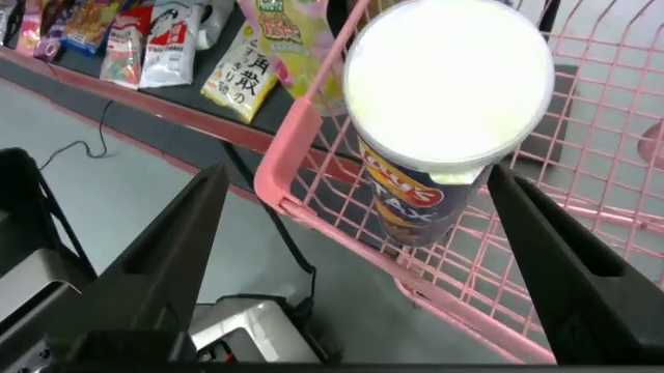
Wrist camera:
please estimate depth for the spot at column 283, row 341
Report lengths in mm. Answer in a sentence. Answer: From the viewpoint of this photo, the spot at column 283, row 341 is 672 millimeters away.
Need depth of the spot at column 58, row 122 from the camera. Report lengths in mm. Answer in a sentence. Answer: In this image, the depth of the spot at column 58, row 122 is roughly 1579 millimeters.
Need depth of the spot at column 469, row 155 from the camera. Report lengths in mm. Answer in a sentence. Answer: Relative to the camera, the spot at column 469, row 155 sits at a depth of 106 millimeters.
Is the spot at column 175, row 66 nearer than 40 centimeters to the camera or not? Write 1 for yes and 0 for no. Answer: 0
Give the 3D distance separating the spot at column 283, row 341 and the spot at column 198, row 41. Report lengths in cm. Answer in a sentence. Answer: distance from the spot at column 283, row 341 to the spot at column 198, row 41 is roughly 58.9 centimeters
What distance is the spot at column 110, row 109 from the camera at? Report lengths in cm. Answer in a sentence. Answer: The camera is separated from the spot at column 110, row 109 by 134.8 centimeters.
